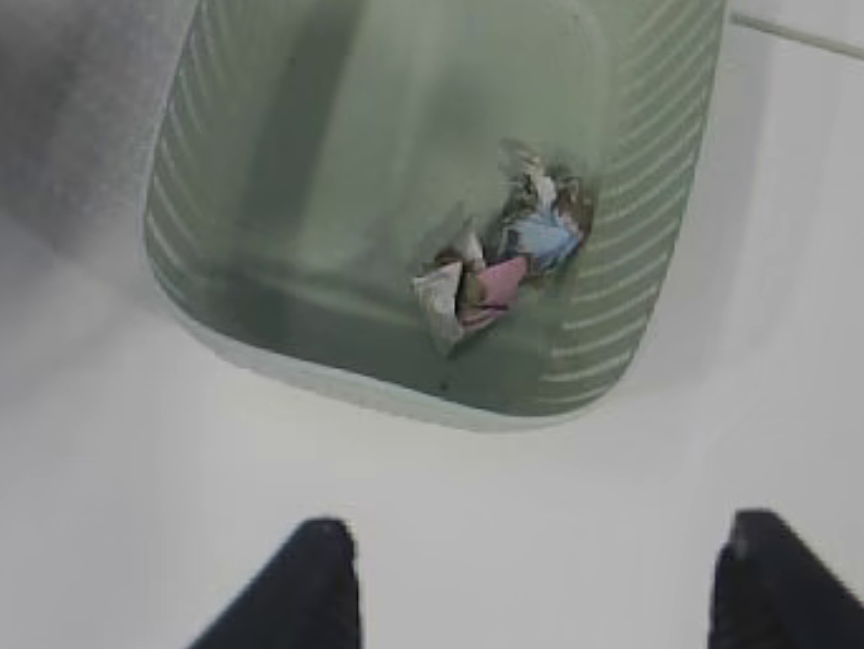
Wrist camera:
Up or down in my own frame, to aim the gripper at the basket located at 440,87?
down
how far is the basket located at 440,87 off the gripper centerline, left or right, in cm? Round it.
left by 3 cm
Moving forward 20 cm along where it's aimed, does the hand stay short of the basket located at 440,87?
yes
